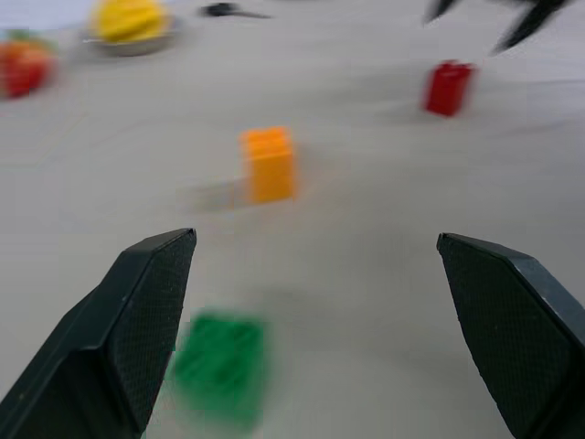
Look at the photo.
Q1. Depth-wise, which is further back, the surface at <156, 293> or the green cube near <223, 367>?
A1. The green cube near <223, 367>

